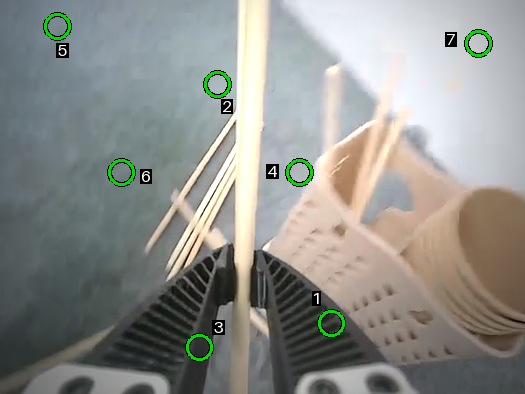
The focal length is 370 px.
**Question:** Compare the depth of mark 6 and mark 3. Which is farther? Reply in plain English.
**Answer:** It's mark 6.

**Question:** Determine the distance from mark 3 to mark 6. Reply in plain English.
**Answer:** Just about 0.303 metres.

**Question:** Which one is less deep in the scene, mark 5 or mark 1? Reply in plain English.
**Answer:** mark 1

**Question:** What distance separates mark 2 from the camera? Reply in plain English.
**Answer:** 0.447 metres, roughly.

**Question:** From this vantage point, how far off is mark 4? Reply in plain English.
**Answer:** Maybe 0.416 metres.

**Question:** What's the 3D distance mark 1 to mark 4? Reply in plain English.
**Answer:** Roughly 0.330 metres in a straight line.

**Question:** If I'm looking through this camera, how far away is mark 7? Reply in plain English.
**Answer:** Roughly 0.376 metres from the viewpoint.

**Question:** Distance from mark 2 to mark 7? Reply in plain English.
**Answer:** Straight line: 0.284 metres.

